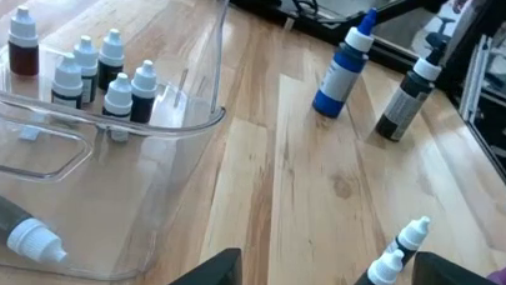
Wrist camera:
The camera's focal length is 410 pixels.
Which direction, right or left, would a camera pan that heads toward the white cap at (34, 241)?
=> Left.
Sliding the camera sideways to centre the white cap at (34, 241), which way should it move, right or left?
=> Left.
